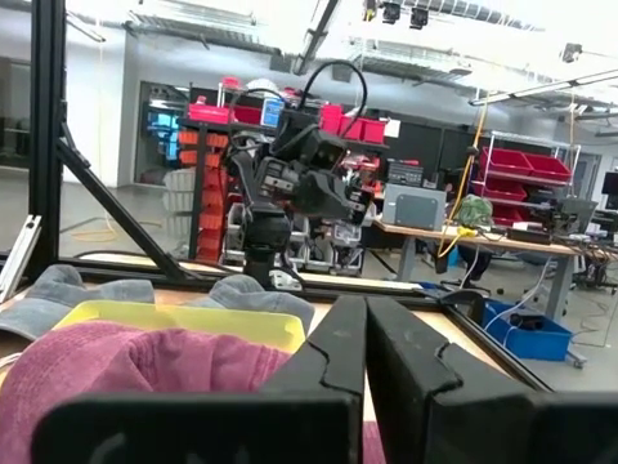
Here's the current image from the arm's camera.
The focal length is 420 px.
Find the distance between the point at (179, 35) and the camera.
4.69 meters
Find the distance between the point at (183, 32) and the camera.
4.67 meters
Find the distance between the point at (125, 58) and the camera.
4.65 meters
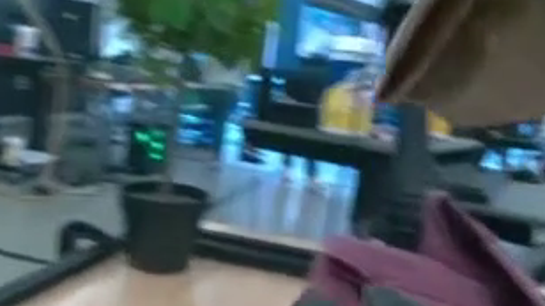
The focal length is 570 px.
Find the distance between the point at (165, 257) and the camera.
0.74 meters
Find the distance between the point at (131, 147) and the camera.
5.40 meters
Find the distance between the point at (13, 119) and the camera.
4.96 meters
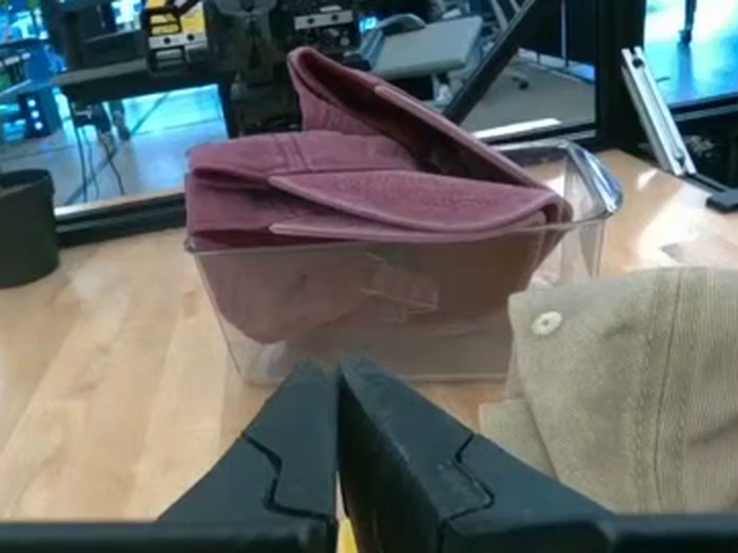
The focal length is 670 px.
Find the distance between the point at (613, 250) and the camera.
0.56 meters
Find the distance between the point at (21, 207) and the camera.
0.63 meters
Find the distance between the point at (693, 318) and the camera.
0.20 meters
